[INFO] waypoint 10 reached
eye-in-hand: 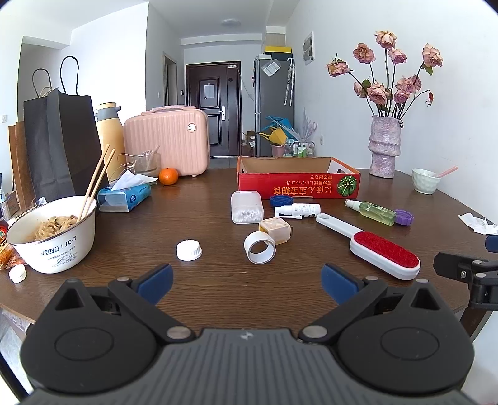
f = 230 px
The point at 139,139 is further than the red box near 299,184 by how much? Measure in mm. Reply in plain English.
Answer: The point at 139,139 is more remote from the camera than the red box near 299,184 by 149 mm.
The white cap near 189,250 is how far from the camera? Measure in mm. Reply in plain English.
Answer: The white cap near 189,250 lies at roughly 357 mm from the camera.
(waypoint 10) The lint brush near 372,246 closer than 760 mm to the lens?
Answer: yes
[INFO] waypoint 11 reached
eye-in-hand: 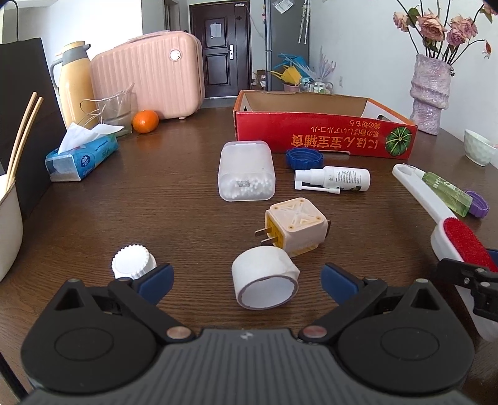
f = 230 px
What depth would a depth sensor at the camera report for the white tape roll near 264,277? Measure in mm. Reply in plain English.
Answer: From where the picture was taken, the white tape roll near 264,277 is about 138 mm away.
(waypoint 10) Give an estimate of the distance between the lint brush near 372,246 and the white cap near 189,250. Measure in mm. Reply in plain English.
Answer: A string stretched from the lint brush near 372,246 to the white cap near 189,250 would measure 291 mm.
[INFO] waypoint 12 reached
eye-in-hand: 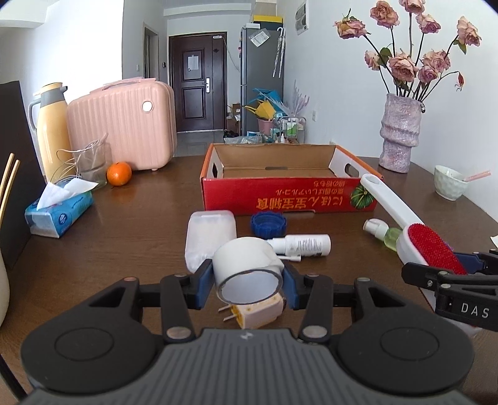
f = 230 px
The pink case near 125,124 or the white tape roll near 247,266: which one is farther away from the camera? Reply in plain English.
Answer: Seen from the camera, of the pink case near 125,124 and the white tape roll near 247,266 the further one is the pink case.
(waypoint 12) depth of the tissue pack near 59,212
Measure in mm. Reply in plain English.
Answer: The camera is separated from the tissue pack near 59,212 by 322 mm.
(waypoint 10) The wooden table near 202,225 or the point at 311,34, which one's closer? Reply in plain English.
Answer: Weighing the point at 311,34 against the wooden table near 202,225 for camera distance, the nearer is the wooden table near 202,225.
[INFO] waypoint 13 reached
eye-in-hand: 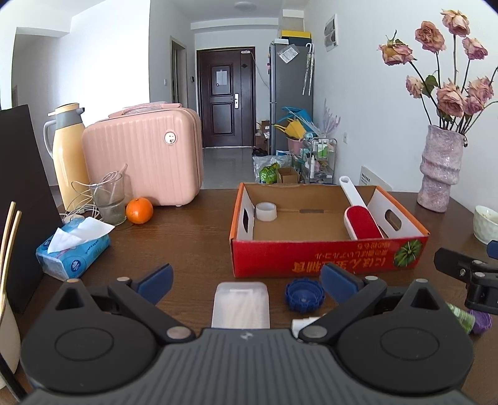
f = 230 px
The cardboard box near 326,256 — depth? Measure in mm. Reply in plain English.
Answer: Along the camera's viewing axis, the cardboard box near 326,256 is 319 mm out.
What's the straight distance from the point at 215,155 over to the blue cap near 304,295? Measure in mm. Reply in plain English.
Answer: The distance separating the point at 215,155 and the blue cap near 304,295 is roughly 4161 mm.
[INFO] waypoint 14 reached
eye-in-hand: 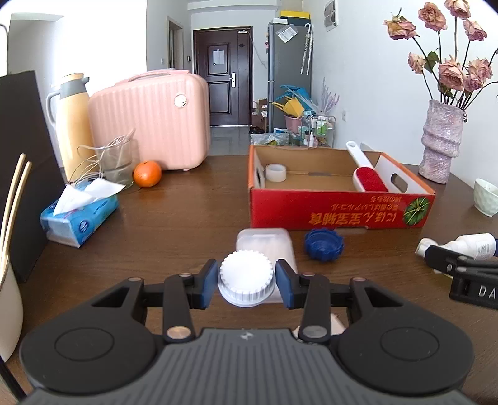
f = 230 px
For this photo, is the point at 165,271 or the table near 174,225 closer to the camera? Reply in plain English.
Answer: Weighing the point at 165,271 against the table near 174,225 for camera distance, the nearer is the point at 165,271.
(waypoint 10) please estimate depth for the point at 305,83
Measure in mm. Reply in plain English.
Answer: The point at 305,83 is at a depth of 2461 mm.
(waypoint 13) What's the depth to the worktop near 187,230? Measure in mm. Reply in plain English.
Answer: The camera is separated from the worktop near 187,230 by 473 mm.
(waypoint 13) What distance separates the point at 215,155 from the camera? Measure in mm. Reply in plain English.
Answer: The distance from the camera to the point at 215,155 comes out to 4245 mm.
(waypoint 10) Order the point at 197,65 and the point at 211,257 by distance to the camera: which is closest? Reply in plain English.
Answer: Checking the point at 197,65 against the point at 211,257, the one with less depth is the point at 211,257.
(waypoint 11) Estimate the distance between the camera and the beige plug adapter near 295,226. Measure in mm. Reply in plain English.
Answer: The estimated depth of the beige plug adapter near 295,226 from the camera is 188 mm.
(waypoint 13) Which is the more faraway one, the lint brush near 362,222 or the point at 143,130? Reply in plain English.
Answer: Of the lint brush near 362,222 and the point at 143,130, the one with the larger depth is the point at 143,130.
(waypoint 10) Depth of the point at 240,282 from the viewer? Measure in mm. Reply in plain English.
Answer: From the lens, the point at 240,282 is about 312 mm away.
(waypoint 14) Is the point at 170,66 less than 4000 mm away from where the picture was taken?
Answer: yes
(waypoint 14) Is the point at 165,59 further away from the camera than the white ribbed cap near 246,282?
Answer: yes
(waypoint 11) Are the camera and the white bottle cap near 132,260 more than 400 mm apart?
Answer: no
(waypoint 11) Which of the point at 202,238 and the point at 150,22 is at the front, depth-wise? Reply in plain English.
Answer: Out of the point at 202,238 and the point at 150,22, closest to the camera is the point at 202,238.
